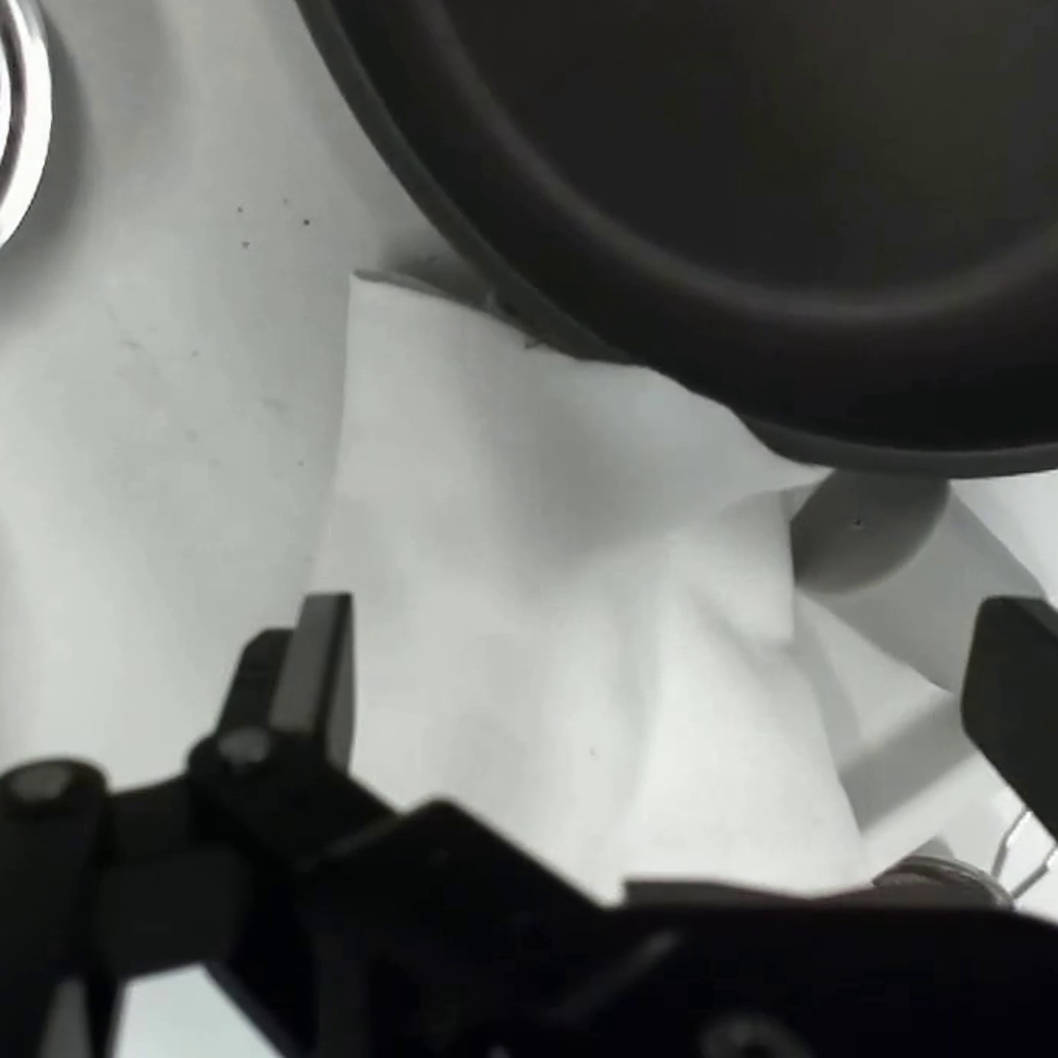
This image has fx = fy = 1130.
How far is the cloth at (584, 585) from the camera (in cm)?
29.1
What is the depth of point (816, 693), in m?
0.310
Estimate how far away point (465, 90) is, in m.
0.269
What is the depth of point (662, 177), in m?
0.281
